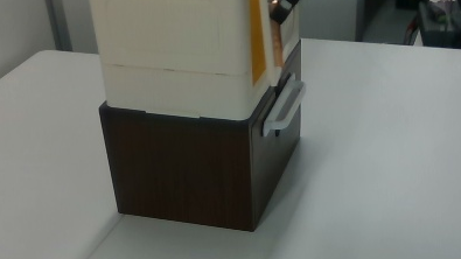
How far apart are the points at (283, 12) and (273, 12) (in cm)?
1.4
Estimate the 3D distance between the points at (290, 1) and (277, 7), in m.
0.02
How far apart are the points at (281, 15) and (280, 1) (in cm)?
2.0
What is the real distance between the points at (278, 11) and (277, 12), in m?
0.002
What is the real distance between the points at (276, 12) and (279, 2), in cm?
1.4
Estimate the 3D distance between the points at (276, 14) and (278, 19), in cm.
0.8
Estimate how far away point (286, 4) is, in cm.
102.0
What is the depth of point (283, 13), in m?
1.02
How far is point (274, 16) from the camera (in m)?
1.04
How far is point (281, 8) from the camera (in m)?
1.02
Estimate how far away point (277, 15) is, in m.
1.03
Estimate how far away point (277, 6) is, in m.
1.03
